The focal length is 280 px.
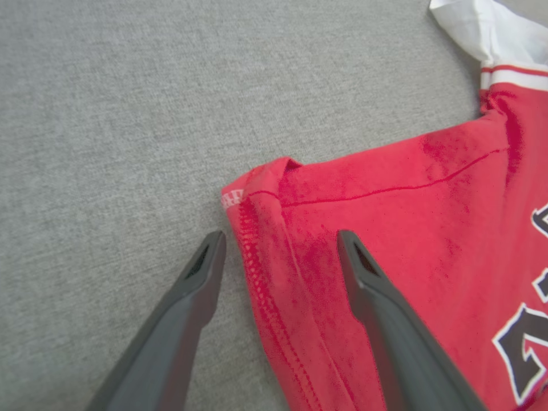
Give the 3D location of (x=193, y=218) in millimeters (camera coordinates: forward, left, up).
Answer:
(114, 32, -6)

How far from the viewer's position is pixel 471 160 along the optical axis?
14.8 cm

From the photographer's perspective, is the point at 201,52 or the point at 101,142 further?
the point at 201,52

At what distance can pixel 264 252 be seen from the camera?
0.107 m

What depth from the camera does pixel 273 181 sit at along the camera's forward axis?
11.3 centimetres

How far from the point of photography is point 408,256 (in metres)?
0.128

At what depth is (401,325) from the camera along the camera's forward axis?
0.064 m

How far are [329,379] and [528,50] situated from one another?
0.284m

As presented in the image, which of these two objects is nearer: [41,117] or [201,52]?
[41,117]

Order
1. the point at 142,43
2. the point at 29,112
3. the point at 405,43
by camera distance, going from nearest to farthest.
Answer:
the point at 29,112 → the point at 142,43 → the point at 405,43

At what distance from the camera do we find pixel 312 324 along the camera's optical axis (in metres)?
0.106

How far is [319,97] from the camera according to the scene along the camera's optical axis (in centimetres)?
15.5

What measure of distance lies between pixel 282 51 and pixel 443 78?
0.124 m

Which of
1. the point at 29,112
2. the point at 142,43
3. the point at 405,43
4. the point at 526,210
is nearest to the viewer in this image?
the point at 29,112

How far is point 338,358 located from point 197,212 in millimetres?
82

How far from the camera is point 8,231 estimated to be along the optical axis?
0.317ft

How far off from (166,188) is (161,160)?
0.013 m

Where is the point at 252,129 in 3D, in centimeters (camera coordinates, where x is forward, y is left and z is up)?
(13.6, 1.0, 3.6)

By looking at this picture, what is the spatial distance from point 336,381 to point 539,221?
168 mm

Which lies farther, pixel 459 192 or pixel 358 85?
pixel 358 85

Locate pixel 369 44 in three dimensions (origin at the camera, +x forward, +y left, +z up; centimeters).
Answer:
(18.6, -6.4, 10.8)

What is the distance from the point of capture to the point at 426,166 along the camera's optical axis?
150mm

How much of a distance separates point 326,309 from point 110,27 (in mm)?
166
